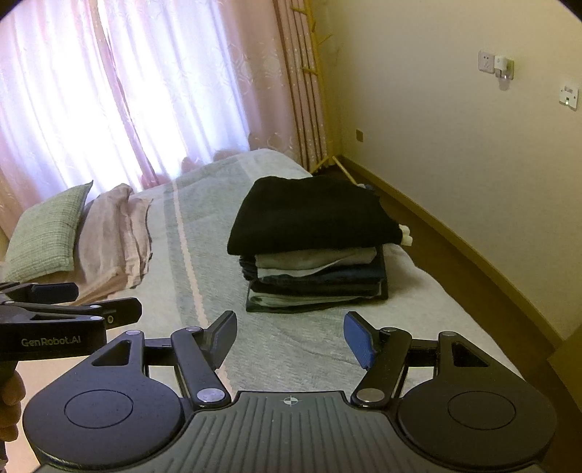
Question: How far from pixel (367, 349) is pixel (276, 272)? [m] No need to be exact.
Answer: 0.46 metres

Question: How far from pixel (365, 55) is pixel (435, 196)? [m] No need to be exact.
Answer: 1.10 metres

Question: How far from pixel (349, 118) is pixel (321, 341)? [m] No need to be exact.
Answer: 2.02 metres

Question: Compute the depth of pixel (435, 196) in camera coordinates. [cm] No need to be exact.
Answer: 154 centimetres

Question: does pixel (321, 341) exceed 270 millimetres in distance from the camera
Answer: yes

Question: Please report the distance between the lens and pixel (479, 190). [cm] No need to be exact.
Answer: 117 centimetres

